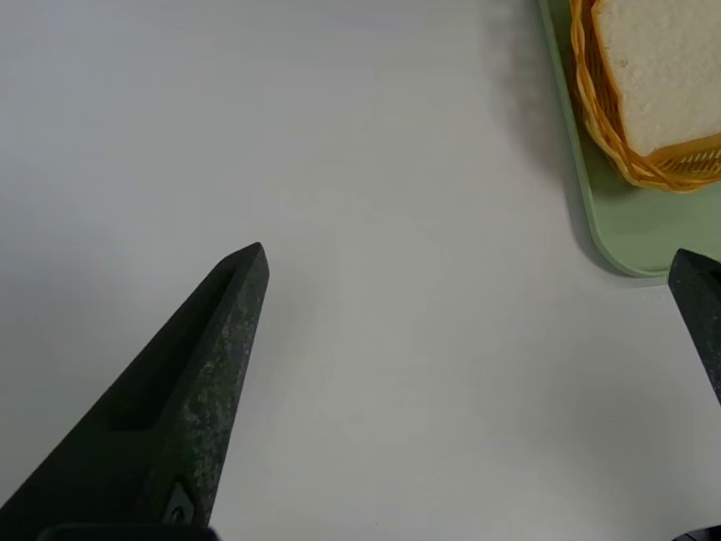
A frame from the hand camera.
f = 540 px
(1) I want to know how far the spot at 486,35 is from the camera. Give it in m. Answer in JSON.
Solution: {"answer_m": 0.349}
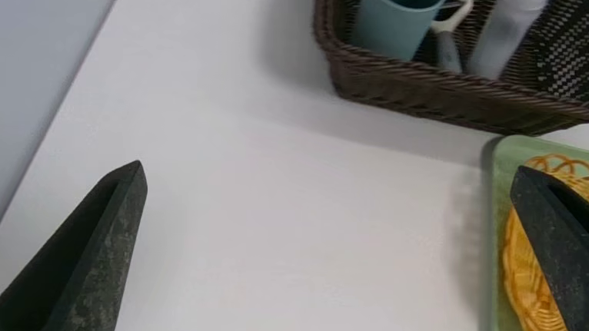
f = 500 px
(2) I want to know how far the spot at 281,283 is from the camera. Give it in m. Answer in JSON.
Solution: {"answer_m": 0.414}
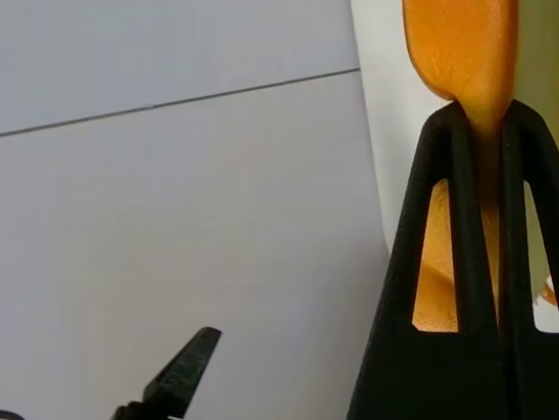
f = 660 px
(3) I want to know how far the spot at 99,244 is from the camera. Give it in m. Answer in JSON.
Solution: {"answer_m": 0.645}
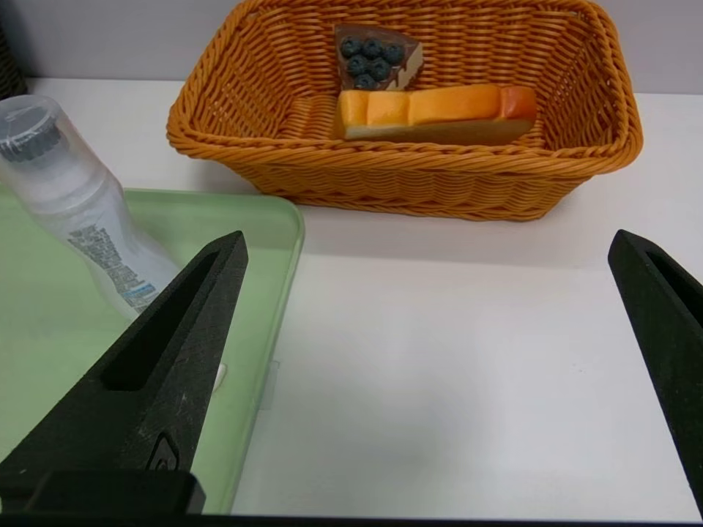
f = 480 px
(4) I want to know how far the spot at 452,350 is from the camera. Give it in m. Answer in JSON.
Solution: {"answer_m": 0.293}
